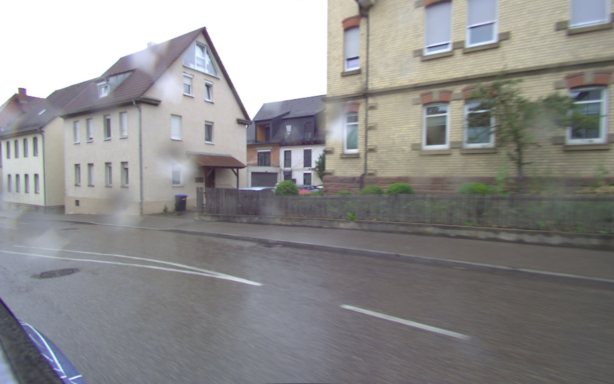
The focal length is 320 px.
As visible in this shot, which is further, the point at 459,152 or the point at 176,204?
the point at 176,204

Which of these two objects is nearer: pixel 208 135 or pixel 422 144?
pixel 422 144

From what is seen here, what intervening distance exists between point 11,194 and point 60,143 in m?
8.81

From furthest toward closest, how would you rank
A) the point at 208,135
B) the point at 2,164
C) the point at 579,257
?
the point at 2,164
the point at 208,135
the point at 579,257

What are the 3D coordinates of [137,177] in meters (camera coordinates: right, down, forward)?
(-9.88, -0.77, 19.15)

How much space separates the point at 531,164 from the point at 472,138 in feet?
5.67

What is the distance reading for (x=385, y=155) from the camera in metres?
11.2

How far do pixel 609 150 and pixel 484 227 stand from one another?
159 inches

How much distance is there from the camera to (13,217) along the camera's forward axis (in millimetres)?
25705

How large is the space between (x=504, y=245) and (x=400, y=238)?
2.49 metres

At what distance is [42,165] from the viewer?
26.0m

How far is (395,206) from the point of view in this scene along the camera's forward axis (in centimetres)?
908

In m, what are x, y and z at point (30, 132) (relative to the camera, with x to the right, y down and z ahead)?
(-22.33, -4.70, 26.19)

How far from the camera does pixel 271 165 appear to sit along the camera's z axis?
3751 cm

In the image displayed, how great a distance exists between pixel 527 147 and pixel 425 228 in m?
3.87

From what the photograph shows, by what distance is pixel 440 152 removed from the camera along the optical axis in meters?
10.2

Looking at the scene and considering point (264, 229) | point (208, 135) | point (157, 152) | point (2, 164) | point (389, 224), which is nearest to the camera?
point (389, 224)

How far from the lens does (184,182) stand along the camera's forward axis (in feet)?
70.2

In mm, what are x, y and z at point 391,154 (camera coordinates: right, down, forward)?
(3092, -1233, 11100)

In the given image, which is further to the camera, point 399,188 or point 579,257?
point 399,188

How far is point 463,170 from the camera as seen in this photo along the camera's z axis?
9.88m

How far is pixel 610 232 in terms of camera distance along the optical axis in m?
6.05

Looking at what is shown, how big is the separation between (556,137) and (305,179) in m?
27.5
